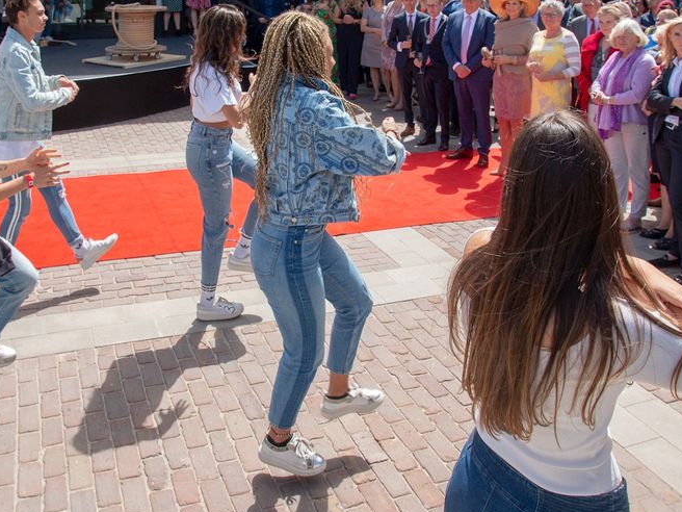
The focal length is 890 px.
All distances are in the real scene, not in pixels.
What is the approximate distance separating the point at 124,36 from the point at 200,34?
10.5 metres

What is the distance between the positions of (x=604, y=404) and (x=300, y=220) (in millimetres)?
1779

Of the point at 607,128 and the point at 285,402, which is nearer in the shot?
the point at 285,402

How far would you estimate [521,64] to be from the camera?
9168mm

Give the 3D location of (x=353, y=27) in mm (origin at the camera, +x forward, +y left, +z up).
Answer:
(15054, -221, 3878)

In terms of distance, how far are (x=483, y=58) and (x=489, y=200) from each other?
5.38 feet

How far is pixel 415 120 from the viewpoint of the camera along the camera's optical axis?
13.5 meters

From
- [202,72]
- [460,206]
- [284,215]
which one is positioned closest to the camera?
[284,215]

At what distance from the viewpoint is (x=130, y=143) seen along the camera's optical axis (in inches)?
464

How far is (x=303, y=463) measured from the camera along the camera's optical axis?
12.6 feet

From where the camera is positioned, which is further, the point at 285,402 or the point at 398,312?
the point at 398,312

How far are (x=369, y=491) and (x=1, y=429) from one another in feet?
6.17

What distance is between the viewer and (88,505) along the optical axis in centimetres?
380

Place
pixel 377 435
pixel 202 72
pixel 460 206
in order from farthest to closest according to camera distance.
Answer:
pixel 460 206, pixel 202 72, pixel 377 435

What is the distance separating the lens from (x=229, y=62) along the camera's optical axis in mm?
5147

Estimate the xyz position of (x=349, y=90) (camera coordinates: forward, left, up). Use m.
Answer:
(15.49, -0.15, 2.89)

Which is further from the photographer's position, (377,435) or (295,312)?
(377,435)

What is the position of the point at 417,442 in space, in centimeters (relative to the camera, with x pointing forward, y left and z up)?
(429, -37, -89)

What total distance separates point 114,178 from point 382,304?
15.0 ft

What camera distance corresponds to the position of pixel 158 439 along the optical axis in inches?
170

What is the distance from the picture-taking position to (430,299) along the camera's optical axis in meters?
6.19

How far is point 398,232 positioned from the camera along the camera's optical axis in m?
7.73

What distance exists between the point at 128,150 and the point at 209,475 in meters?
7.90
